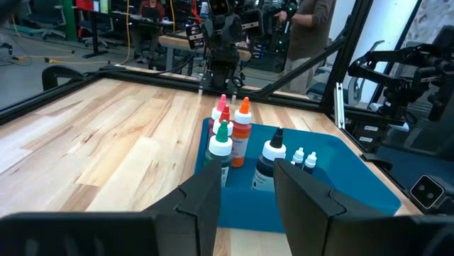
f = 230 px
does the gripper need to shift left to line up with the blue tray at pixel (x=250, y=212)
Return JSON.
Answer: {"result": false}
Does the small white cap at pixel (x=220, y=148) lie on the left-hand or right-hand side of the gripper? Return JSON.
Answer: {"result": "left"}
